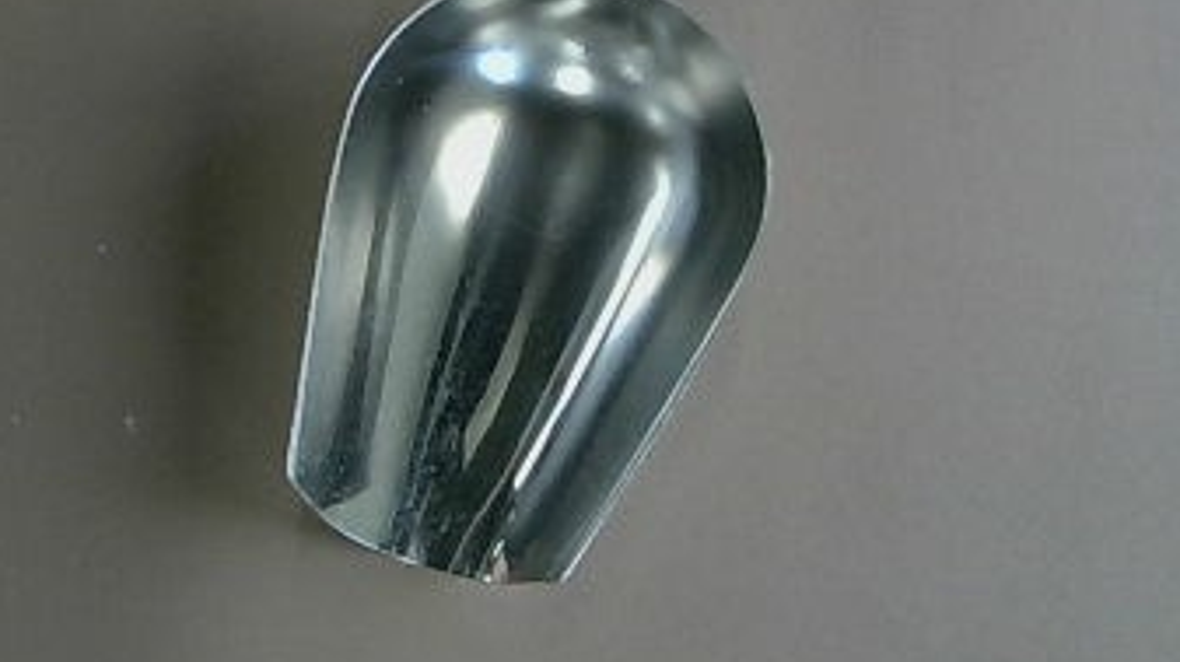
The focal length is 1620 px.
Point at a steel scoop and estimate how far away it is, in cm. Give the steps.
Position in the image: (526, 271)
Edge pixels: (398, 26), (754, 116)
Span in the image = √((754 - 398)² + (116 - 26)²) = 367 px
True span ≈ 8.2 cm
Depth = focal length · true span / span in the image = 1620 · 8.2 / 367 = 36.2 cm
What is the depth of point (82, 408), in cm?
39.0
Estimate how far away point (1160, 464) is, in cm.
40.1
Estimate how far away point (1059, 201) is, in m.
0.407
